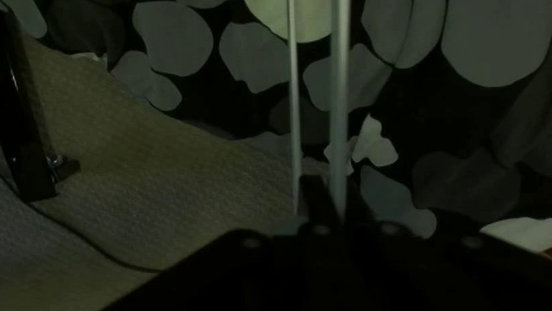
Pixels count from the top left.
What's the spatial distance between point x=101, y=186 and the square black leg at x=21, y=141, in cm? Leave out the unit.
21.8
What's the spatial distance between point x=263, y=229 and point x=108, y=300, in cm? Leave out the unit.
43.3
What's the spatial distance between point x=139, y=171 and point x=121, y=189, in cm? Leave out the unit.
6.2
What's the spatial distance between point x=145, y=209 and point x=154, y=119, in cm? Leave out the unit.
22.2
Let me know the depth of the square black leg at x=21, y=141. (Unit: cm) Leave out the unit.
101.6
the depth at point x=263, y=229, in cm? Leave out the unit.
121.2
